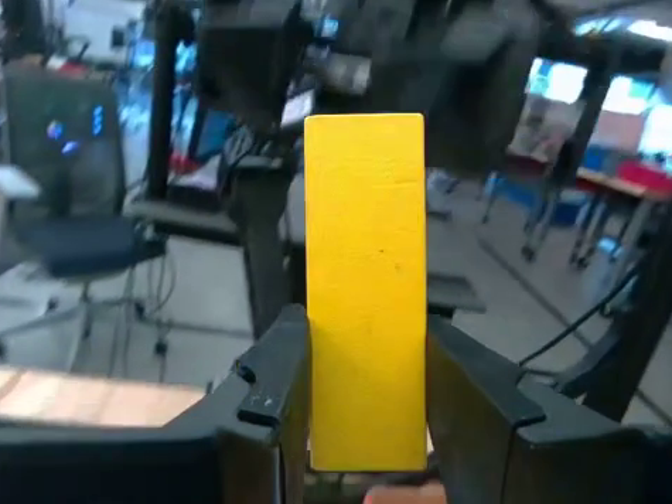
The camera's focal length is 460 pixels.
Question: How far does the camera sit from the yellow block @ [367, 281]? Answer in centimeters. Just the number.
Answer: 9.2

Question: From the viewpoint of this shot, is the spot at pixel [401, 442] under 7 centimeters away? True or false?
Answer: False.

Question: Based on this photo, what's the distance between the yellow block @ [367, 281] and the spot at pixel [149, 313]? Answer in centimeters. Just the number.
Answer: 252.2

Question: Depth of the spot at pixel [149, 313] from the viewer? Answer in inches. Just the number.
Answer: 94.1

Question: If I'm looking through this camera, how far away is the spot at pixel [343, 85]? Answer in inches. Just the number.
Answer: 8.1

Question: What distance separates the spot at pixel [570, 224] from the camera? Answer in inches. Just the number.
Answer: 192.2

